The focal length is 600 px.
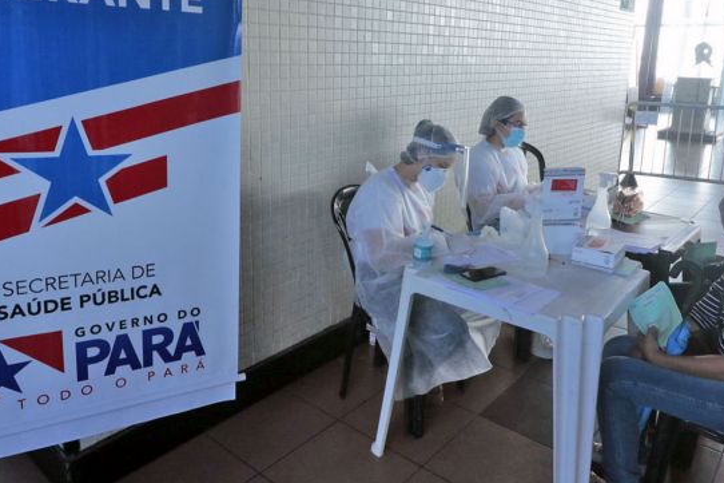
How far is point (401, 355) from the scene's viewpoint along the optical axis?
219 cm

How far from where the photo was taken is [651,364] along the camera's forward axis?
1828 mm

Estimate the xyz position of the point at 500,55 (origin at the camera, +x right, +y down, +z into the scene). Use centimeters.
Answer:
(89, -120, 378)

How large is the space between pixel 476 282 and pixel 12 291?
135 centimetres

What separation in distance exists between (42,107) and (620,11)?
5.46 m

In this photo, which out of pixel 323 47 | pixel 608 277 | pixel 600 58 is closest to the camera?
pixel 608 277

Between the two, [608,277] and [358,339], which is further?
[358,339]

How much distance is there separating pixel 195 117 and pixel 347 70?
1.06m

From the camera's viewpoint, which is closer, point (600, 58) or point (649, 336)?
point (649, 336)

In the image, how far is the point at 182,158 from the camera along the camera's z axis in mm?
1808

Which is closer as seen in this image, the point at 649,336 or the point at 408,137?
the point at 649,336

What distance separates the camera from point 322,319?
9.53 ft

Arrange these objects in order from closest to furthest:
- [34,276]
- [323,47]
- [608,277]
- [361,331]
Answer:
1. [34,276]
2. [608,277]
3. [323,47]
4. [361,331]

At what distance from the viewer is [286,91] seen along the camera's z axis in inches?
94.8

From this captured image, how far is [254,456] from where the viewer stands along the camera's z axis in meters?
2.29

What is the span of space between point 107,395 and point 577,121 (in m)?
4.55

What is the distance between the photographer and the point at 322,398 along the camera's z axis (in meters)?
2.68

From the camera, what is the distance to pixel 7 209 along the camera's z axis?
1.55m

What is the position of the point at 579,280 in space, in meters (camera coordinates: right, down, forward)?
(0.73, 0.13, 2.04)

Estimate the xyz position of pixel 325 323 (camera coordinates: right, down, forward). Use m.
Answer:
(-0.18, 0.39, 2.93)

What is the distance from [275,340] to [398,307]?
713 millimetres

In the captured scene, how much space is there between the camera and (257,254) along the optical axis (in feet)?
8.18

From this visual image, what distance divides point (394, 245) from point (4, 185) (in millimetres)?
1320
